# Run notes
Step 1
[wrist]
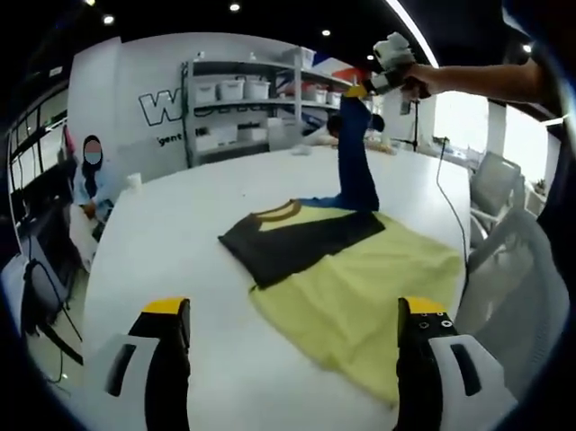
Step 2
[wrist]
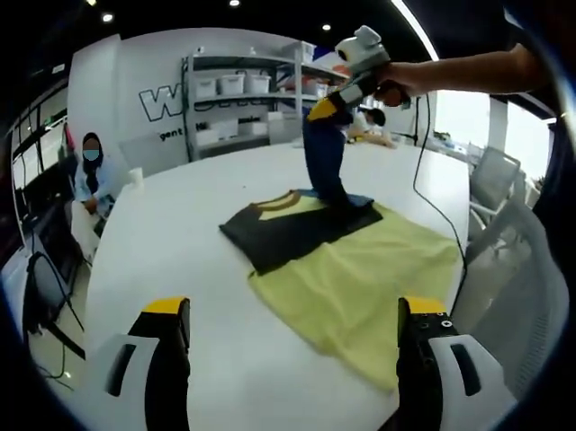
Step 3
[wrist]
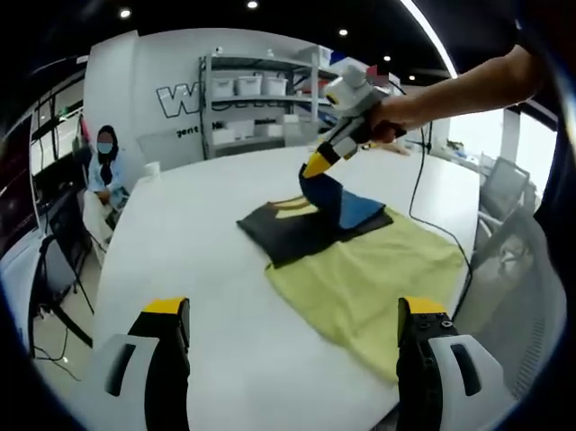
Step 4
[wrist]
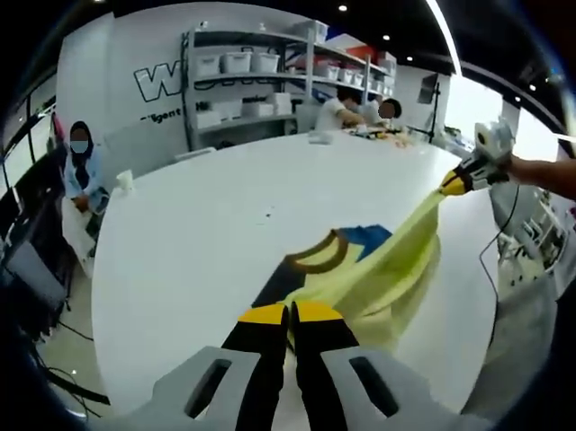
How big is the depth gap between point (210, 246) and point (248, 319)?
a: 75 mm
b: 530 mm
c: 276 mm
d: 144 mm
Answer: c
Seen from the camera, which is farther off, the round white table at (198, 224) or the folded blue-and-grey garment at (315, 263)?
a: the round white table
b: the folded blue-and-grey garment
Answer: a
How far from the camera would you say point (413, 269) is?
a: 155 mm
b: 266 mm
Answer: b
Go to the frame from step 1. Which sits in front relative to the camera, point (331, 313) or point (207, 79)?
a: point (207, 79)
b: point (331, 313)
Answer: b
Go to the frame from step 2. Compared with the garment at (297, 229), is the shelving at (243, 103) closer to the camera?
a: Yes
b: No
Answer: b
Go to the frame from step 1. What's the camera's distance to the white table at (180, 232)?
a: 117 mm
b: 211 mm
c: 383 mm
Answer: c
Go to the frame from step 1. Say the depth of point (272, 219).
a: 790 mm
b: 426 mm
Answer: b
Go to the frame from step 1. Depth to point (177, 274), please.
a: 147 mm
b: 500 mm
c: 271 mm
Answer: c
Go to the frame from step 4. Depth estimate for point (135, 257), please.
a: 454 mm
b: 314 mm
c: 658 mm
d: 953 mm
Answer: b
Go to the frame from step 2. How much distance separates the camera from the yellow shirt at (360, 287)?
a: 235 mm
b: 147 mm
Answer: a
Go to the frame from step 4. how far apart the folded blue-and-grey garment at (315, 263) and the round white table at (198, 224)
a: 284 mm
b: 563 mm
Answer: a
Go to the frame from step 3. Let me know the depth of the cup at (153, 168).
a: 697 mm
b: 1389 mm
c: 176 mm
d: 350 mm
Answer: a
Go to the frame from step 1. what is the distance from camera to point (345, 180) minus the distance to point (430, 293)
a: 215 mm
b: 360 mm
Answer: a
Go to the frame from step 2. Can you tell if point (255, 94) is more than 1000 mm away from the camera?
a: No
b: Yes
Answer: b
